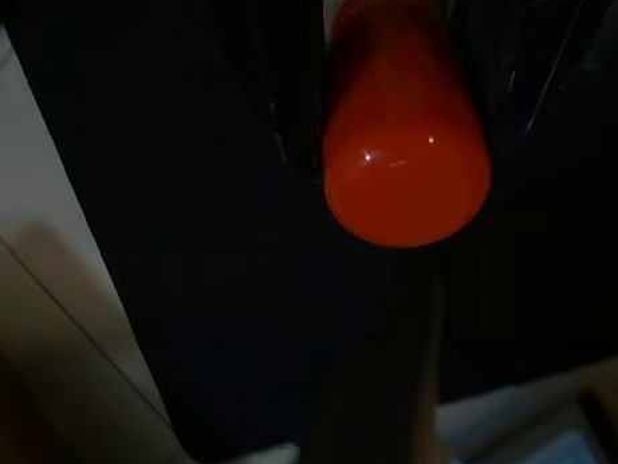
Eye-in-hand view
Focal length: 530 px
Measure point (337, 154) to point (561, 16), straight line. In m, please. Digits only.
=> 0.033
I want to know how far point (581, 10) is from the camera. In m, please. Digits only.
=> 0.063
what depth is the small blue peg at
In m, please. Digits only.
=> Not in frame.
